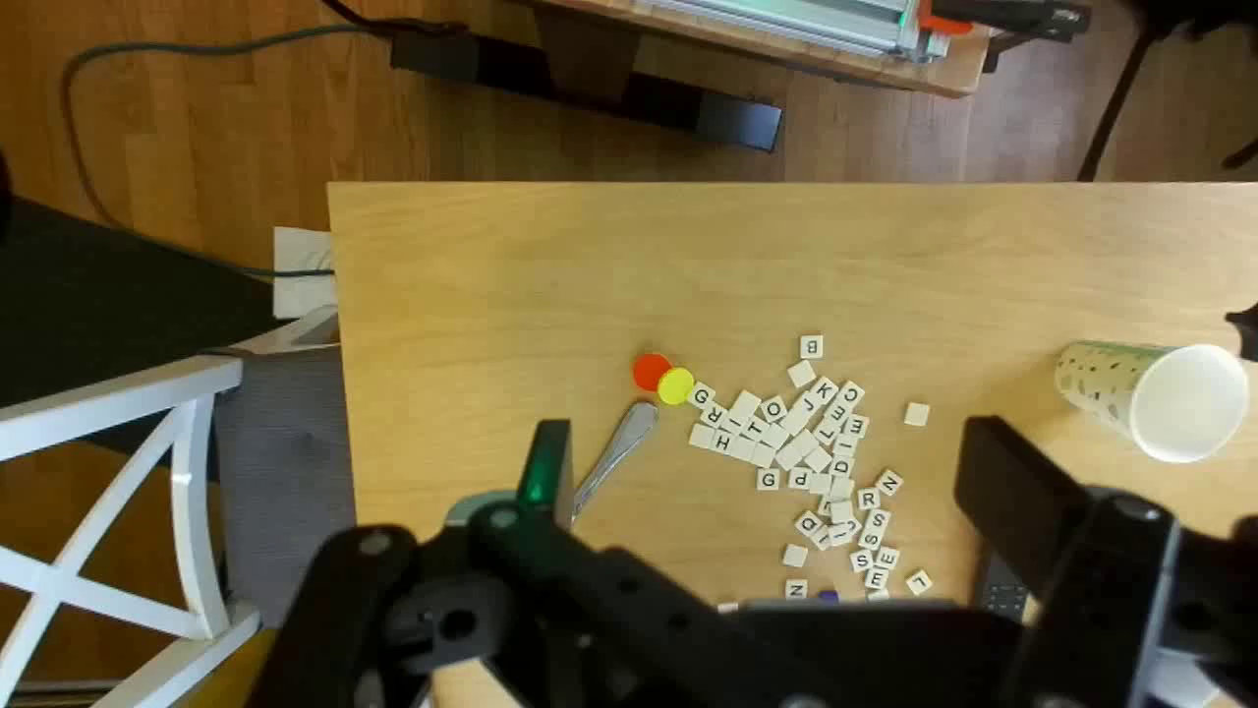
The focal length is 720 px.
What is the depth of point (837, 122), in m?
1.37
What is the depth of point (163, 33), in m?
1.30
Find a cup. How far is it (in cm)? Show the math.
Position in the image: (1164, 391)
Endpoints: (1149, 456), (1152, 345)
Size in pixels = sqrt((1152 - 1149)^2 + (456 - 345)^2) = 111 px
Real size ≈ 7.9 cm
Distance = focal length * real size / size in pixels = 720 * 7.9 / 111 = 51.2 cm
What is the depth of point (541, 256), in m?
0.58
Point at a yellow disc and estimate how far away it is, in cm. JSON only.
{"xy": [679, 380], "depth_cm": 59.3}
